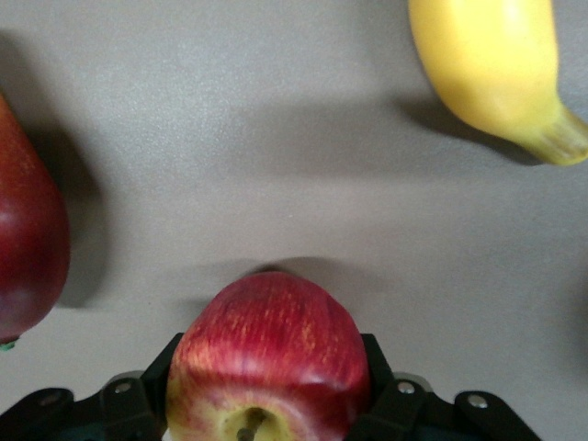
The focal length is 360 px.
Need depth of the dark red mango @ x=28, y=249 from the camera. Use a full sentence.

From where the picture was taken, the dark red mango @ x=28, y=249 is about 12.5 centimetres away.

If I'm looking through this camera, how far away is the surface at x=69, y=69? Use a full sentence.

The camera is separated from the surface at x=69, y=69 by 14.4 centimetres.

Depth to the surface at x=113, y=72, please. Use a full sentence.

The surface at x=113, y=72 sits 14.3 centimetres from the camera.

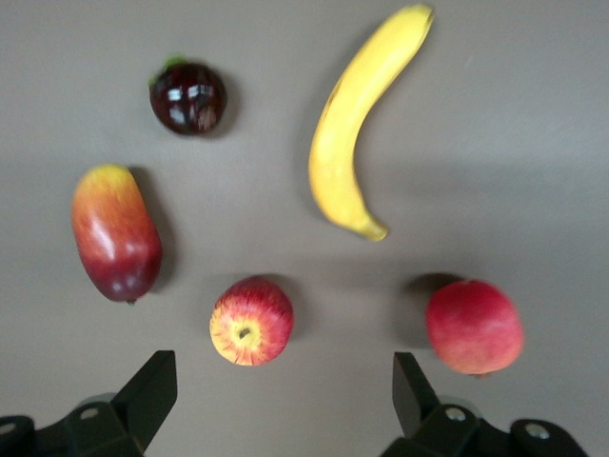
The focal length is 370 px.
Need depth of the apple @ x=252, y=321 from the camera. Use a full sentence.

From where the picture was taken, the apple @ x=252, y=321 is about 30.0 centimetres away.

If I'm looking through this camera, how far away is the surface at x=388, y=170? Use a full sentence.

The camera is separated from the surface at x=388, y=170 by 33.4 centimetres.

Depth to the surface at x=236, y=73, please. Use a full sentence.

The surface at x=236, y=73 sits 32.3 centimetres from the camera.

